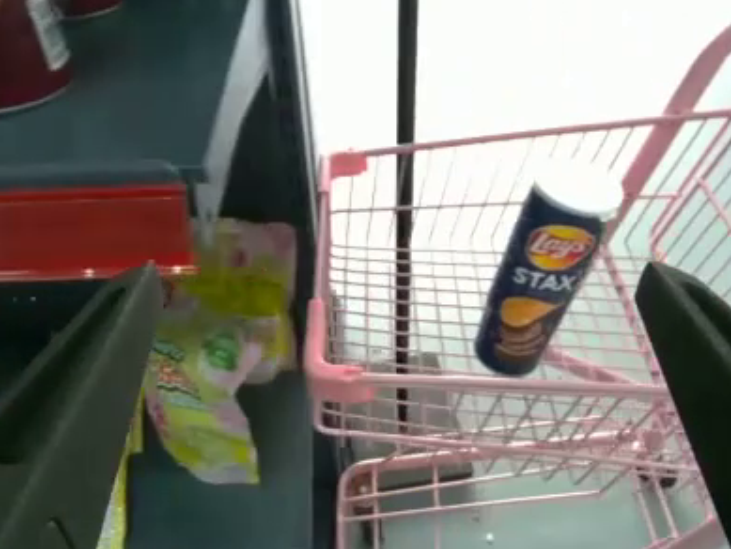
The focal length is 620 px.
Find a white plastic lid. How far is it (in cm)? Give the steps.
Position in the image: (579, 185)
Endpoints: (536, 178), (621, 197)
Apparent span = sqrt((621 - 536)^2 + (197 - 178)^2) = 87 px
Real span ≈ 6.3 cm
Distance from the camera = focal length * real span / apparent span = 620 * 6.3 / 87 = 44.9 cm
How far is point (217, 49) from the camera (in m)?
0.345
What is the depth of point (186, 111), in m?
0.292
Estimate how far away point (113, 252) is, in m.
0.258
